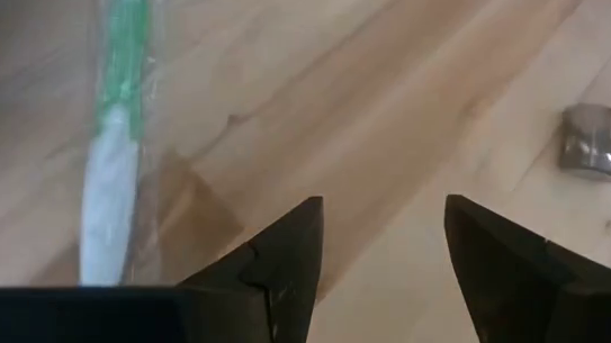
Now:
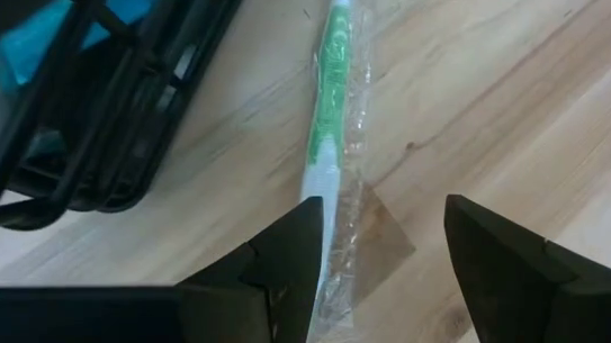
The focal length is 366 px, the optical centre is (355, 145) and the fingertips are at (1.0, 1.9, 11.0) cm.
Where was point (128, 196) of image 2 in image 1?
out of view
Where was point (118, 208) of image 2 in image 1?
out of view
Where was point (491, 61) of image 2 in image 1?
[321, 29]
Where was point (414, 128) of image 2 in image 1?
[237, 99]
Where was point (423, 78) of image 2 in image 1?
[244, 46]
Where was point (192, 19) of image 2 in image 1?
out of view
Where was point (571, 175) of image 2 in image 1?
[416, 143]
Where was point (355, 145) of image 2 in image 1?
[164, 118]
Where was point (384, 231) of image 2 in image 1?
[206, 210]
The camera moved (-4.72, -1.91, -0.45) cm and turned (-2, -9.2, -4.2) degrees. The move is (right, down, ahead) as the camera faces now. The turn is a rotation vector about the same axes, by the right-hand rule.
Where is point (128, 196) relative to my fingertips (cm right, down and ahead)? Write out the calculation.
Match in image 1: out of view, so can't triangulate
Depth ≈ 11.6 cm
Right of the camera = (x - centre x) * depth / focal length = (128 - 355) * 11.6 / 366 = -7.2 cm
Down from the camera = (y - centre y) * depth / focal length = (196 - 145) * 11.6 / 366 = 1.6 cm
From the fingertips = (right, down, depth) - fingertips = (-7.2, 1.6, 11.6) - (1.0, 1.9, 11.0) = (-8.2, -0.3, 0.6) cm
Between the fingers? no
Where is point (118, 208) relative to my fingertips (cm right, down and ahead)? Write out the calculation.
Match in image 1: out of view, so can't triangulate
Depth ≈ 11.3 cm
Right of the camera = (x - centre x) * depth / focal length = (118 - 355) * 11.3 / 366 = -7.3 cm
Down from the camera = (y - centre y) * depth / focal length = (208 - 145) * 11.3 / 366 = 1.9 cm
From the fingertips = (right, down, depth) - fingertips = (-7.3, 1.9, 11.3) - (1.0, 1.9, 11.0) = (-8.3, 0.0, 0.3) cm
Between the fingers? no
